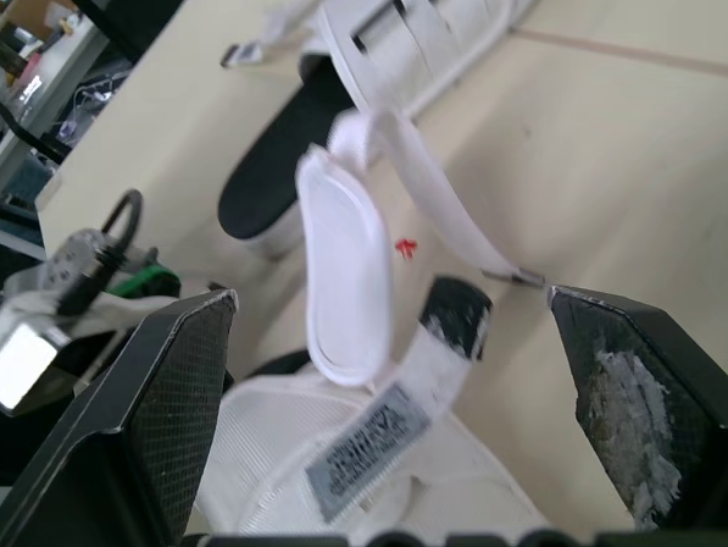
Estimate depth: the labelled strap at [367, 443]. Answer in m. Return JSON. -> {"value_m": 0.146}
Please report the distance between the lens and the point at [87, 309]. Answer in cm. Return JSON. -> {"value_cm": 21.8}
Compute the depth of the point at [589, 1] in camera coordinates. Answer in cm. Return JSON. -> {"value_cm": 24.0}
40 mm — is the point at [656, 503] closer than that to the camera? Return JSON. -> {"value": false}
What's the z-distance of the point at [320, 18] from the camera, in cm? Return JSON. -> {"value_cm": 25.0}
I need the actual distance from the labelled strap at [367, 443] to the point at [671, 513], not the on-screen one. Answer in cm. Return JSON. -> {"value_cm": 9.3}
